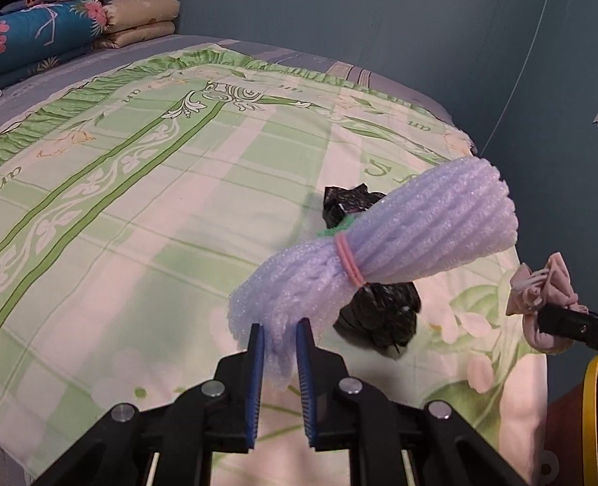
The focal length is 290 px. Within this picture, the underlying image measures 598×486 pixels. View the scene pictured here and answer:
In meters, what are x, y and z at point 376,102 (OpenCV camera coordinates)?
(0.224, -0.401, 0.749)

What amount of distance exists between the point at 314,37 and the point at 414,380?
1.72 meters

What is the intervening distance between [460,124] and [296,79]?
45.90 inches

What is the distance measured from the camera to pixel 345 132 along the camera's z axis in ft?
1.80

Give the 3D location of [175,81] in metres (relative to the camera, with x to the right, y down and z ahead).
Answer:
(-0.313, -0.427, 0.632)

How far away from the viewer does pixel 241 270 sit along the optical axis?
10.79 inches

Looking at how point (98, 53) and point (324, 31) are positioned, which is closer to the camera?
point (98, 53)

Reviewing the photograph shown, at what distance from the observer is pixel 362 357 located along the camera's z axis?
0.24 m

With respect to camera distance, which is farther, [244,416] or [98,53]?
[98,53]

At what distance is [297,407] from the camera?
193 millimetres

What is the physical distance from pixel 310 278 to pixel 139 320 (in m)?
0.17

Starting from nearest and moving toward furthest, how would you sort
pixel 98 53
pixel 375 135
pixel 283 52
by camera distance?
pixel 375 135 → pixel 98 53 → pixel 283 52

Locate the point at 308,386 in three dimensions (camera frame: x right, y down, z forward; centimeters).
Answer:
(0.3, 4.0, 7.6)

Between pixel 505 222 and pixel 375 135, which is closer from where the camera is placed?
pixel 505 222

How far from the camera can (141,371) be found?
0.18 m

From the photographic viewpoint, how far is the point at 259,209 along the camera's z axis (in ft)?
1.15

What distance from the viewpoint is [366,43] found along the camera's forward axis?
131.3cm

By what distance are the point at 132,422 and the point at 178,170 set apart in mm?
375

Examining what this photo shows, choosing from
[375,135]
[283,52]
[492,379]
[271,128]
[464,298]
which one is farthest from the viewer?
[283,52]

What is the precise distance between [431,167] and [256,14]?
152.3cm

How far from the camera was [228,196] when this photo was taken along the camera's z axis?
35.5 centimetres

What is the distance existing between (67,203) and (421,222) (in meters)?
0.38

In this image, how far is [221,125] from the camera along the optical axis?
0.49 m
